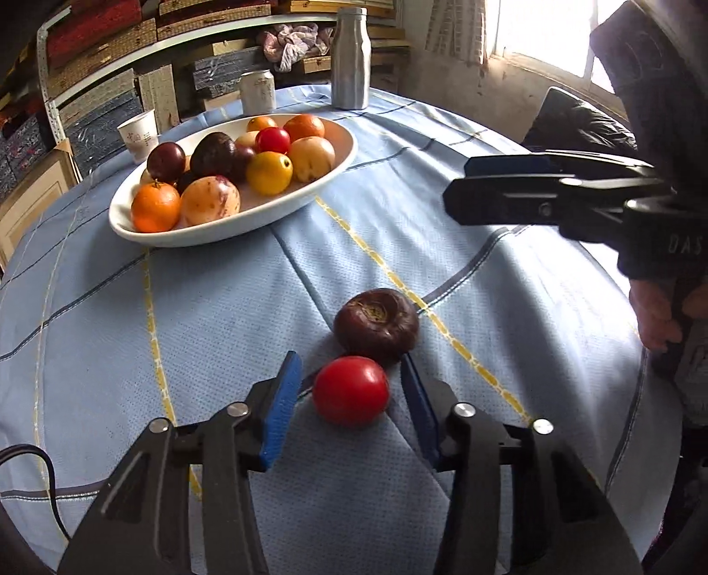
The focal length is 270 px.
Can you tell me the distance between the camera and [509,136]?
110.5cm

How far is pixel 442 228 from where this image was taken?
20.4cm

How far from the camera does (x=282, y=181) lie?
0.655ft

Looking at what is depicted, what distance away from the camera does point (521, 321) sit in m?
0.14

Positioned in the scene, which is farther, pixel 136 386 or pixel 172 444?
pixel 136 386

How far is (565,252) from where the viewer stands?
195mm

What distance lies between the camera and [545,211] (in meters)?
0.07

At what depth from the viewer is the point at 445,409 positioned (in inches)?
3.01

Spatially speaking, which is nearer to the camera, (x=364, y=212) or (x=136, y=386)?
(x=136, y=386)

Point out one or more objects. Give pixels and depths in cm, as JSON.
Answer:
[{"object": "red tomato", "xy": [351, 390], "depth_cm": 10.2}, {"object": "dark brown fruit", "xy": [376, 325], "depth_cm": 12.9}, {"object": "desk", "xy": [221, 310], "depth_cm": 15.5}]

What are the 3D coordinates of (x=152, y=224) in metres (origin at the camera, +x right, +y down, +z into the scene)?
(-0.151, -0.052, 0.164)

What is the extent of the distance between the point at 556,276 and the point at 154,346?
29.8 centimetres

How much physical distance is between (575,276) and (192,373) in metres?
0.29

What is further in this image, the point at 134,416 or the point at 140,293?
the point at 140,293

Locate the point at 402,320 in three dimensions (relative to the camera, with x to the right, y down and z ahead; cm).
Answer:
(2.6, 1.4, 13.0)

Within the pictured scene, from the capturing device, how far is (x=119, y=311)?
0.15 m

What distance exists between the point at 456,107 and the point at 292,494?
1764 millimetres

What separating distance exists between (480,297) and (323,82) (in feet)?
4.79
